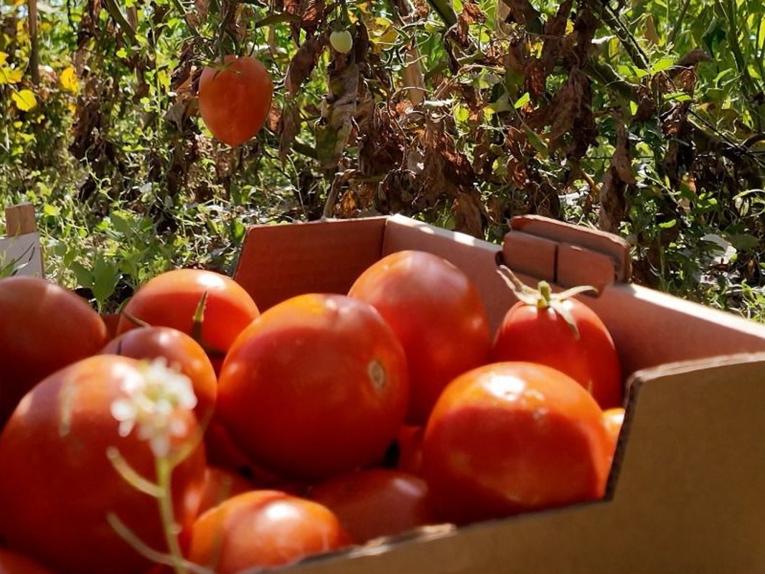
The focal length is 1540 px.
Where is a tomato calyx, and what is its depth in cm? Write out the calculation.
Pixel: (545, 296)
Edge pixels: (496, 270), (575, 320)
Size in the image = sqrt((575 - 496)^2 + (320 - 270)^2) = 93 px
True size ≈ 4.3 cm
Distance from the camera = focal length * true size / size in the image = 1540 * 4.3 / 93 = 71.2 cm
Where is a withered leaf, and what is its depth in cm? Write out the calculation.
Pixel: (303, 64)
Edge pixels: (287, 91), (318, 36)
Size in the image = sqrt((318 - 287)^2 + (91 - 36)^2) = 63 px
True size ≈ 4.9 cm
Distance from the camera = focal length * true size / size in the image = 1540 * 4.9 / 63 = 119.8 cm
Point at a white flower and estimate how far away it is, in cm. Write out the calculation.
Pixel: (157, 406)
Edge pixels: (144, 440), (171, 369)
Size in the image = sqrt((171 - 144)^2 + (440 - 369)^2) = 76 px
True size ≈ 2.1 cm
Distance from the camera = focal length * true size / size in the image = 1540 * 2.1 / 76 = 42.6 cm
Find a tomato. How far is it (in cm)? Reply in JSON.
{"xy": [83, 473], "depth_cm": 54.8}
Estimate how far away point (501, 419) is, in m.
0.579
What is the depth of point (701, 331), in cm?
66.3
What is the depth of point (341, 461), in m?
0.630
